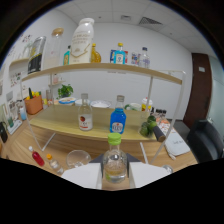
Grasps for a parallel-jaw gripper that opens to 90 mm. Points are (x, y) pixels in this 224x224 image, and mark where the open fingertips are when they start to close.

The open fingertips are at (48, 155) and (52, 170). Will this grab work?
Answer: Yes

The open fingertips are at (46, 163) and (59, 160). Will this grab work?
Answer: Yes

